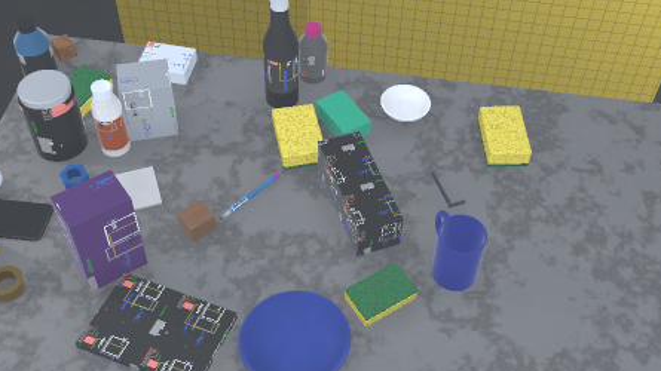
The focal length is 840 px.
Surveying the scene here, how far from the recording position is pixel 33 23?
4.796ft

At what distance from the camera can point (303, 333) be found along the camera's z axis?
1.24m

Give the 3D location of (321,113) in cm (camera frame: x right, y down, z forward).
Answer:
(-1.5, -12.8, 149.6)

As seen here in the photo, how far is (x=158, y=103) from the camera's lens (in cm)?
141.6

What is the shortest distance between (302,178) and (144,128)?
280 millimetres

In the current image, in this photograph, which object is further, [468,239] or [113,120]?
[113,120]

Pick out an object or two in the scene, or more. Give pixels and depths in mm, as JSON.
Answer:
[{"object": "box", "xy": [100, 229], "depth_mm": 1201}, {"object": "sponge", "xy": [504, 137], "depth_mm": 1446}, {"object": "phone", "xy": [14, 217], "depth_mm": 1361}, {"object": "bowl", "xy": [406, 103], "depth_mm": 1539}]

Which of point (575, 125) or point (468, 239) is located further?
point (575, 125)

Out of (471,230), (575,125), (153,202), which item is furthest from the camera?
(575,125)

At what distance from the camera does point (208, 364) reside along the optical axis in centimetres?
121.3

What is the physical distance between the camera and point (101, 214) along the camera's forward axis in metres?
1.18

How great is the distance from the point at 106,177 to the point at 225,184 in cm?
24.4

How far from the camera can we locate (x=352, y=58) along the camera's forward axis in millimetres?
2049

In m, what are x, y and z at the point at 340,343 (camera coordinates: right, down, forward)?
(0.016, 0.224, 1.213)

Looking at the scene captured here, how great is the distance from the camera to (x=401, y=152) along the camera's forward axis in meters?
1.47

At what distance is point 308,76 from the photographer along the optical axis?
155.7 centimetres

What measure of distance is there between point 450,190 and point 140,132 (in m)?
0.54

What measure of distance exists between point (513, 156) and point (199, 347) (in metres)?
0.61
